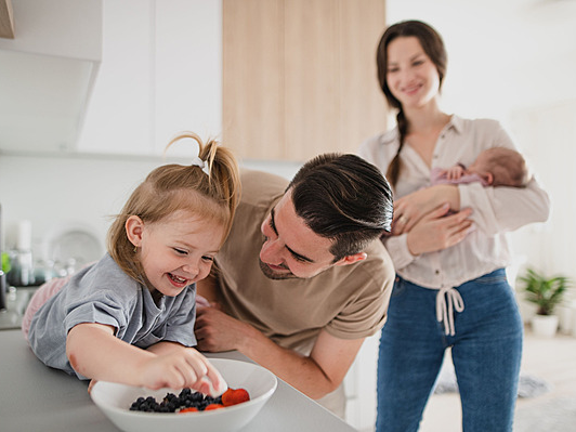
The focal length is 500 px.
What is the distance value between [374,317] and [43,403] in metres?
0.70

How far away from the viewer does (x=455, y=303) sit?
1.43 metres

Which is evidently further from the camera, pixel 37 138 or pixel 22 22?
pixel 37 138

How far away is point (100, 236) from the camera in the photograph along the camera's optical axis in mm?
2737

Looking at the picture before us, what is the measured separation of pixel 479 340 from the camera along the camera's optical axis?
141 cm

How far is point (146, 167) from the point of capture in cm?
286

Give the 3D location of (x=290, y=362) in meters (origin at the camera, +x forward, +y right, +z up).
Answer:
(1.17, 0.01, -0.34)

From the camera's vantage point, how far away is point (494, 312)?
4.61ft

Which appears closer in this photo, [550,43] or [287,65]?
[287,65]

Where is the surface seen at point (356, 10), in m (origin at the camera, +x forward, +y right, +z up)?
(3.09, 0.42, 1.26)

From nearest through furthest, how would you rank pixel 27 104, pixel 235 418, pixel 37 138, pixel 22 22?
pixel 235 418 < pixel 22 22 < pixel 27 104 < pixel 37 138

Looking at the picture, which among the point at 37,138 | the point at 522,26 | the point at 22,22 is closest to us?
the point at 22,22

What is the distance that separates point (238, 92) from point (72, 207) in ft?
3.64

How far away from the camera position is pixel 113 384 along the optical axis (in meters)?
0.67

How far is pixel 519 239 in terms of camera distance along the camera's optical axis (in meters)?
5.91

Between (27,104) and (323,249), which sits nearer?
(323,249)

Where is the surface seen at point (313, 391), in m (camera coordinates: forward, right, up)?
(1.22, 0.06, -0.42)

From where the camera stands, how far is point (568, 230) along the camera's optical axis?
5337mm

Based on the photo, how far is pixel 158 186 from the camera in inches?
37.6

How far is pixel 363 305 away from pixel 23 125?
1.31 meters

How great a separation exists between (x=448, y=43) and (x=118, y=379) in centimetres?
481

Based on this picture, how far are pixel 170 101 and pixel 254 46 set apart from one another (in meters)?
0.60

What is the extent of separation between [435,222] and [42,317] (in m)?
1.02
